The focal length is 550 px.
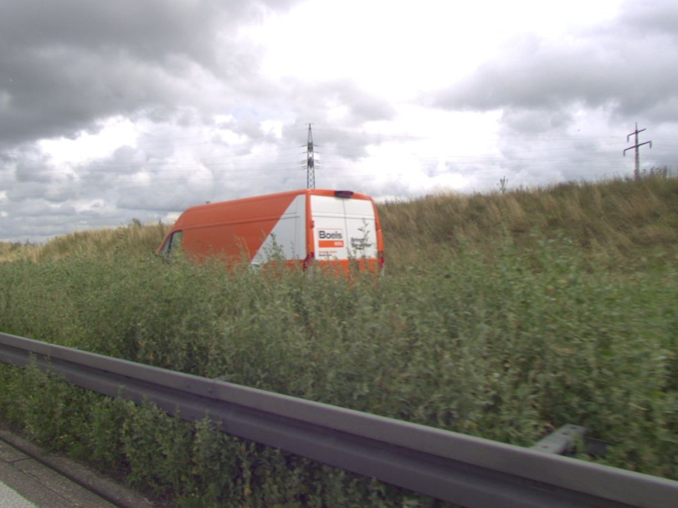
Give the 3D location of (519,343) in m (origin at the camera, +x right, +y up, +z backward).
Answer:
(0.79, -0.38, -2.44)

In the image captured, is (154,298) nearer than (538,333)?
No

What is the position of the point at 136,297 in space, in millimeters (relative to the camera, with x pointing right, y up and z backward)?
(-2155, -446, -5807)

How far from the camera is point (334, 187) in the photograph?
8.24 m

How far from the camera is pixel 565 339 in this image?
8.35ft

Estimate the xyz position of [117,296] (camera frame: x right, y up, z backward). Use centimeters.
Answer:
(-259, -49, -639)

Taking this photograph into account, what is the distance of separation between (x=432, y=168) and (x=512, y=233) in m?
3.20

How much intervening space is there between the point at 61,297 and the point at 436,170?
4.65m

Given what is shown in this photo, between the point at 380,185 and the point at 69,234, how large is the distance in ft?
201

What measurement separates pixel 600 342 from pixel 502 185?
1096 inches

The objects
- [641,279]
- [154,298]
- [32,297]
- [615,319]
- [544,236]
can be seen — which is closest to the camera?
[615,319]

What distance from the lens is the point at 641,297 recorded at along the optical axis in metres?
2.87

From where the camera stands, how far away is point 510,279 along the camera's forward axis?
3.19 metres

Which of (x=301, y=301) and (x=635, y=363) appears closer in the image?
(x=635, y=363)

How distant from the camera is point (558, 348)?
2677 millimetres

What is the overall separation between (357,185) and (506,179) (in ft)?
76.5

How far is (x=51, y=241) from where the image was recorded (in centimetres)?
6170

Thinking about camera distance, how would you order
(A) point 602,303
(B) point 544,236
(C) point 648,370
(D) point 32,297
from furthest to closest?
(D) point 32,297 > (B) point 544,236 > (A) point 602,303 > (C) point 648,370

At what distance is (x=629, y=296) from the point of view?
2954 mm

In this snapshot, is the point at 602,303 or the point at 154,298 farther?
the point at 154,298

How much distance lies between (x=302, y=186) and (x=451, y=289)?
17.5ft

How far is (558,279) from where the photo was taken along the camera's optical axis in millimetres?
3118

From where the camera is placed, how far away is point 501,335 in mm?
2402
